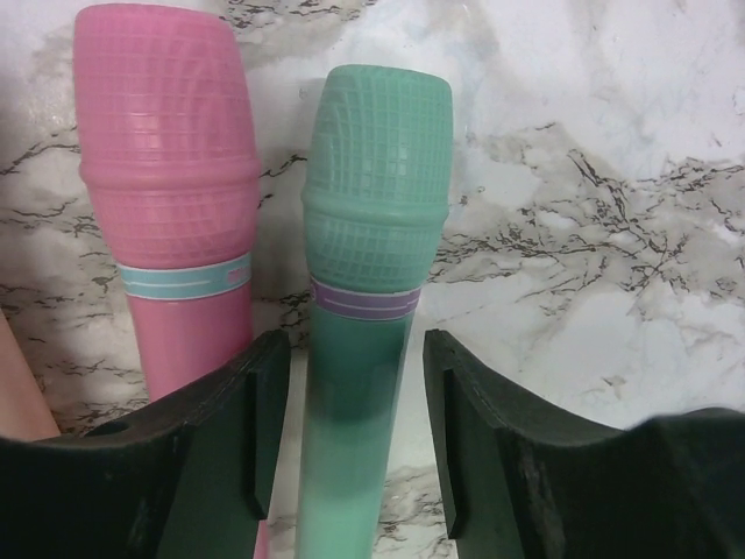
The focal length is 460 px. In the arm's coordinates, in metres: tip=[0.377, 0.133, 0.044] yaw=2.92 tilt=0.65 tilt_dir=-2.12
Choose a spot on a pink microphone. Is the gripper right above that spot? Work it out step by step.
Pink microphone: at (169, 168)
Going straight down, the gripper lands at: (356, 342)
Gap right in the image ≈ -0.046 m
Gap up in the image ≈ 0.056 m
Image right, in the arm's axes = (cos(yaw), sin(yaw)) = (cos(2.92), sin(2.92)) = (-0.976, 0.220)
Image up, in the arm's axes = (-sin(yaw), cos(yaw)) = (-0.220, -0.976)
Move = gap right × image right + gap up × image up = -0.046 × (-0.976, 0.220) + 0.056 × (-0.220, -0.976) = (0.033, -0.065) m
Target = tip + move = (0.377, 0.133) + (0.033, -0.065) = (0.410, 0.068) m
Distance to move = √(0.033² + (-0.065)²) = 0.073 m
Lined up (within 0.02 m)? 0.073 ≥ 0.02, so no
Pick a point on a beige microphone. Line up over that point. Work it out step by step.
Beige microphone: at (27, 419)
Going straight down, the gripper lands at: (356, 342)
Gap right in the image ≈ -0.099 m
Gap up in the image ≈ -0.016 m
Image right, in the arm's axes = (cos(yaw), sin(yaw)) = (cos(2.92), sin(2.92)) = (-0.976, 0.220)
Image up, in the arm's axes = (-sin(yaw), cos(yaw)) = (-0.220, -0.976)
Move = gap right × image right + gap up × image up = -0.099 × (-0.976, 0.220) + (-0.016) × (-0.220, -0.976) = (0.100, -0.006) m
Target = tip + move = (0.377, 0.133) + (0.100, -0.006) = (0.477, 0.127) m
Distance to move = √(0.100² + (-0.006)²) = 0.100 m
Lined up to begin with (within 0.02 m)? 0.100 ≥ 0.02, so no
